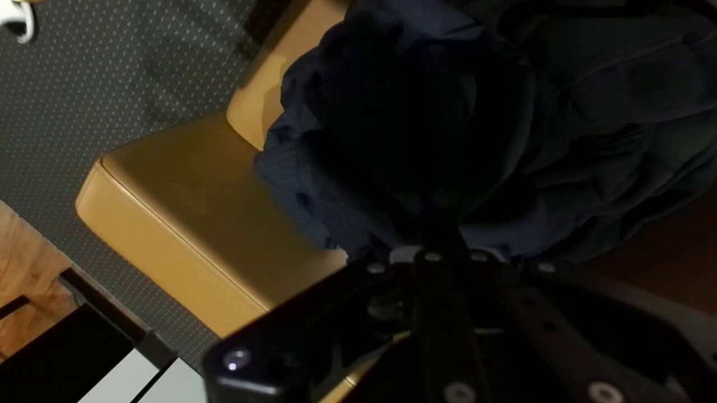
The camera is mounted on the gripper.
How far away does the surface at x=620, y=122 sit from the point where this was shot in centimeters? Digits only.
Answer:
39.0
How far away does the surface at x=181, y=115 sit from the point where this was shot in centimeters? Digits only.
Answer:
124.0
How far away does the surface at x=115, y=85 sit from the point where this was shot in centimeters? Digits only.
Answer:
125.8
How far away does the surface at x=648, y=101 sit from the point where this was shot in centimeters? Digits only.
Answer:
37.9
